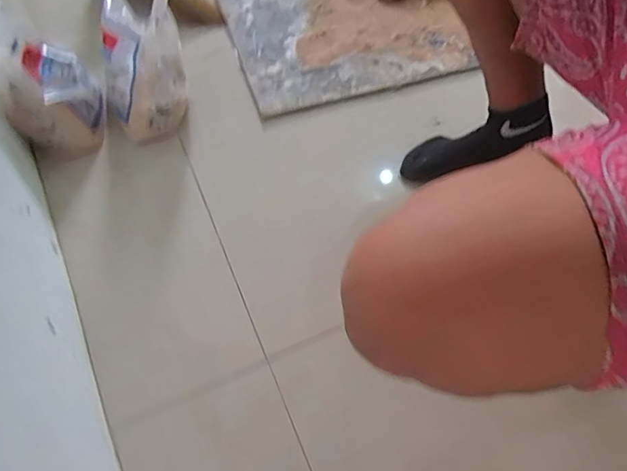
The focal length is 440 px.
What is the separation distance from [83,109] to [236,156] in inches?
10.08

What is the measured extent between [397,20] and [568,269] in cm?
80.1

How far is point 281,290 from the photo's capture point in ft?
2.110

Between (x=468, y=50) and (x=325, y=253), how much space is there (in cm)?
51.0

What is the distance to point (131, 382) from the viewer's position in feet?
1.862

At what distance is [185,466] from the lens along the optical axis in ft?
1.809

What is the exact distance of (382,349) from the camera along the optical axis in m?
0.288

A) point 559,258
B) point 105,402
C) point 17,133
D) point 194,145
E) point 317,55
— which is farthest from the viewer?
point 317,55

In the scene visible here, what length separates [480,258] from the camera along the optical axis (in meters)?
0.260

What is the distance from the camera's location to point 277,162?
0.748 m

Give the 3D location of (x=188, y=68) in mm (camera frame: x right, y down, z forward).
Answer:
(-236, -315, 818)

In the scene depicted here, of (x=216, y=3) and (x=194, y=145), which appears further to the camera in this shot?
(x=216, y=3)

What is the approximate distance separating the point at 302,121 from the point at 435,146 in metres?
0.238

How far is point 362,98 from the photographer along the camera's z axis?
802 mm

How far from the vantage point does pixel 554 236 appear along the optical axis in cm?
25.0

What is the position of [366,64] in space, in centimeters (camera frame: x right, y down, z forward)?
(10.3, -32.8, 83.3)

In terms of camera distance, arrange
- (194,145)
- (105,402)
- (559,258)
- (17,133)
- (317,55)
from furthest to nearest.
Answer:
(317,55) → (194,145) → (17,133) → (105,402) → (559,258)

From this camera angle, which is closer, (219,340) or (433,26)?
(219,340)

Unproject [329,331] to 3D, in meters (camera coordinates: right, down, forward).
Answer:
(0.022, 0.130, 0.598)

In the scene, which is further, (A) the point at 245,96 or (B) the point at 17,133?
(A) the point at 245,96

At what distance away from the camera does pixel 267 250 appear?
2.230ft

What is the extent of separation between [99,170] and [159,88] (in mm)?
162

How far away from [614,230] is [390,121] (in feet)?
1.894
